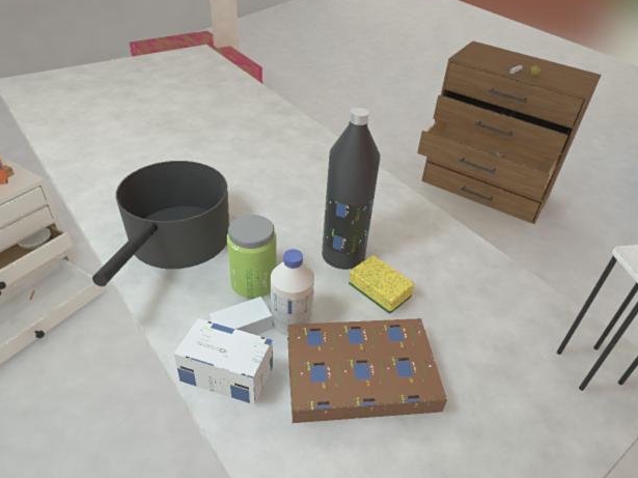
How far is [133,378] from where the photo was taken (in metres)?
1.640

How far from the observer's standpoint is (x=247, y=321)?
0.810m

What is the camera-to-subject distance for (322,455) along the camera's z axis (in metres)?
0.684

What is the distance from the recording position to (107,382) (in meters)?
1.628

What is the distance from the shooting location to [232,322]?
2.649 feet

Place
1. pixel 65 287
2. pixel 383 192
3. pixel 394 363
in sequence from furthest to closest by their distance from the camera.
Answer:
1. pixel 65 287
2. pixel 383 192
3. pixel 394 363

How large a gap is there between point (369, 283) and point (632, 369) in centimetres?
44.1

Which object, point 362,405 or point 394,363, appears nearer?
point 362,405

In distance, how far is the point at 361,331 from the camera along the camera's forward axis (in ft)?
2.654

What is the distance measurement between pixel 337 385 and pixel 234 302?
0.846 ft

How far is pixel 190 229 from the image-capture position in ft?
2.926

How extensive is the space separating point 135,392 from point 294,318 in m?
1.025

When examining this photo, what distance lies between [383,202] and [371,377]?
1.636 ft

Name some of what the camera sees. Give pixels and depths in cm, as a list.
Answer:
- bottle (292, 291): 76.9 cm
- pot (170, 202): 107.0 cm
- jar (251, 255): 82.2 cm
- box (224, 361): 71.1 cm

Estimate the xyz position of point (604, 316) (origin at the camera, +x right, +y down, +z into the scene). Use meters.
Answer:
(1.146, 0.312, 1.945)

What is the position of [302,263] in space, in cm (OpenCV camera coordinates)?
(-2.5, 3.9, 77.9)

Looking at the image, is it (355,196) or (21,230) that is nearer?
(355,196)

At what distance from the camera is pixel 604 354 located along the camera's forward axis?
0.720 metres
